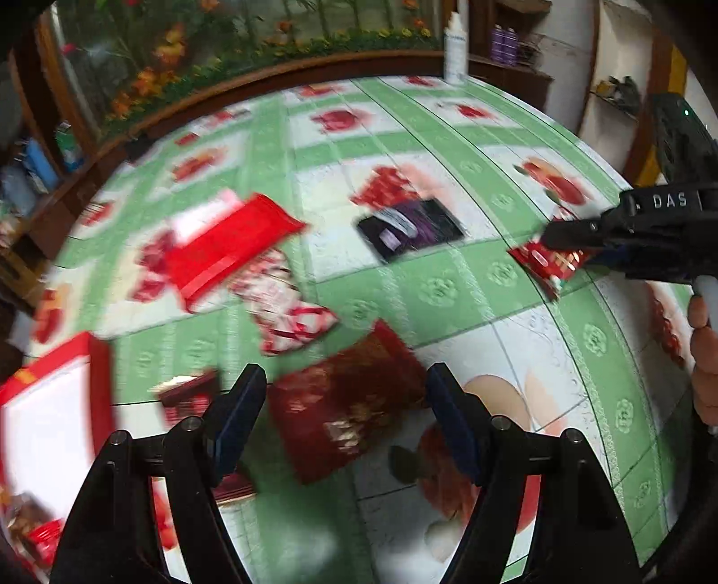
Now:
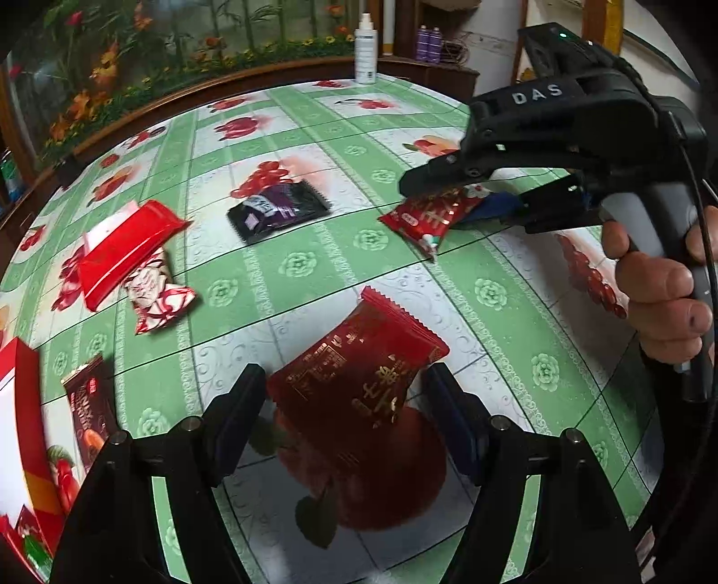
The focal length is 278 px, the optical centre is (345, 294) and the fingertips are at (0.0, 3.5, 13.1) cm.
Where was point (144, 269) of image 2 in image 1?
[265, 277]
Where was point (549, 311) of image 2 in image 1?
[634, 360]
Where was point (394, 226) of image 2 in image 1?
[522, 261]
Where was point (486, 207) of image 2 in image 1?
[601, 257]
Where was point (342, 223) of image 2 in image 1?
[475, 251]
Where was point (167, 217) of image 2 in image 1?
[281, 217]
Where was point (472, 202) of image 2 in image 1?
[593, 252]
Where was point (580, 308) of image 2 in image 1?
[656, 360]
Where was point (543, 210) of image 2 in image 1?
[643, 267]
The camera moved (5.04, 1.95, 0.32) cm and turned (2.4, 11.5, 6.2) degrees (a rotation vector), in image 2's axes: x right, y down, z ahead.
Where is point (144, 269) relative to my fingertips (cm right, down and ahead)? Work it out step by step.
Same point in image 1: (265, 277)
Lens distortion: too large to triangulate
Depth by eye ~ 14.2 cm
Right of the camera ~ -12.8 cm
Down from the camera ~ -1.6 cm
Offset = (right, down, depth) - fingertips = (-12.8, -1.6, 14.2) - (0.0, 3.5, 13.1) = (-12.8, -5.1, 1.1) cm
Would the fingertips close on that exact spot? no
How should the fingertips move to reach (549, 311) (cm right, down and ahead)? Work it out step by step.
Same point in image 1: (634, 360)
Lens distortion: too large to triangulate
Depth by eye ~ 14.0 cm
Right of the camera ~ 12.9 cm
Down from the camera ~ 1.1 cm
Offset = (right, down, depth) - fingertips = (12.9, 1.1, 14.0) - (0.0, 3.5, 13.1) = (12.9, -2.4, 0.9) cm
Would the fingertips close on that exact spot? no
